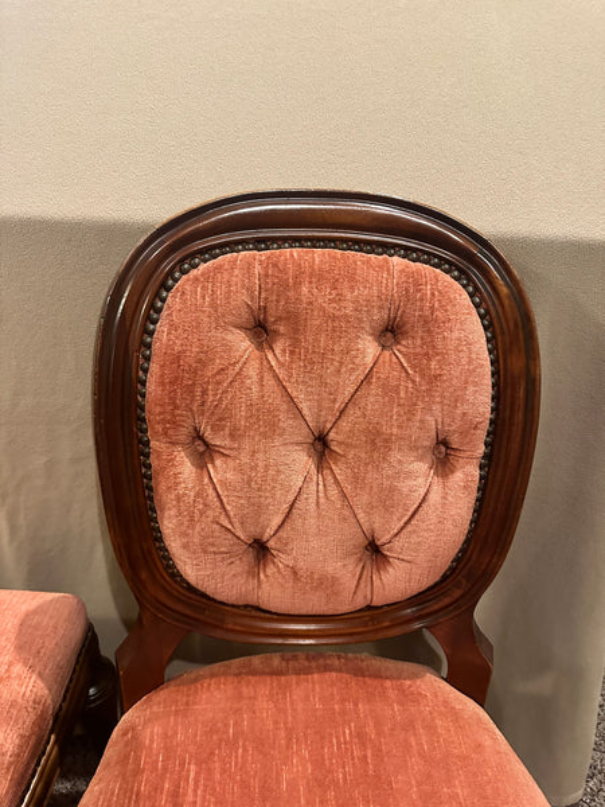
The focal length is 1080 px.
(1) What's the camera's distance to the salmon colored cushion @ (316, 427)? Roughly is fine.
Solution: 106cm.
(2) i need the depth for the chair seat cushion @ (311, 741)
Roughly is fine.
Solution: 105cm.
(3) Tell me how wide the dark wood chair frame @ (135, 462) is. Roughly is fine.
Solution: 44cm.
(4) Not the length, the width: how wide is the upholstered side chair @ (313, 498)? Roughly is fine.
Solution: 40cm.
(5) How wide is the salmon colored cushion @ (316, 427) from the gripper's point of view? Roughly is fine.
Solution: 33cm.
